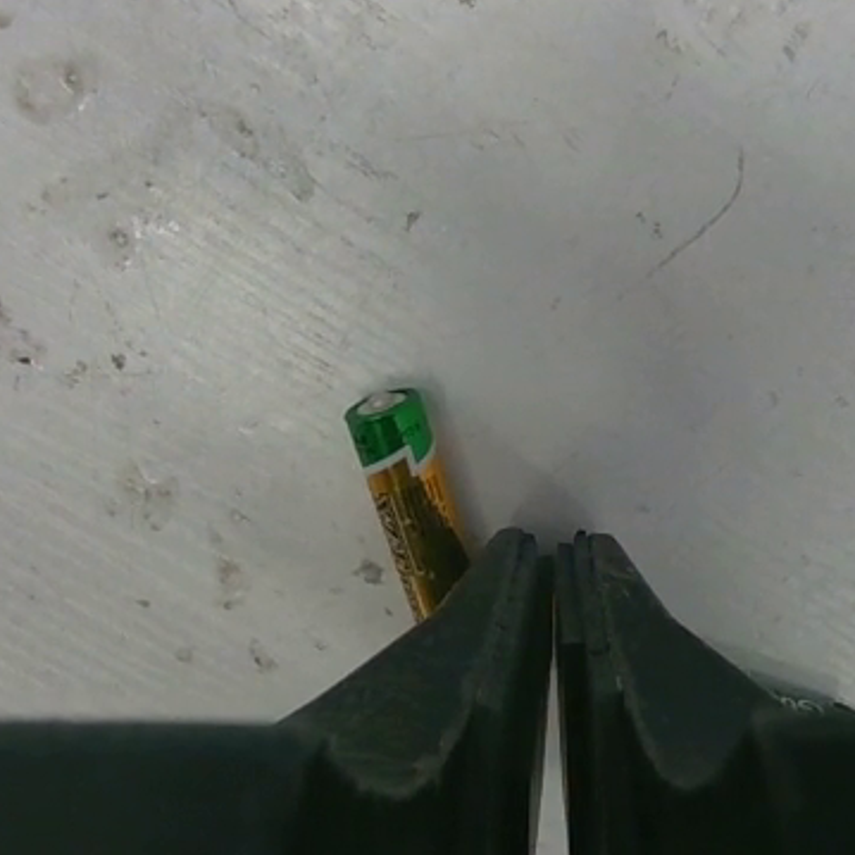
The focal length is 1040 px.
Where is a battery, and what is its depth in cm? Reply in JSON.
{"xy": [387, 420], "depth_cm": 13.8}
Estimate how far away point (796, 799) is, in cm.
3.6
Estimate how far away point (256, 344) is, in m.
0.14
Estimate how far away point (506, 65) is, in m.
0.13
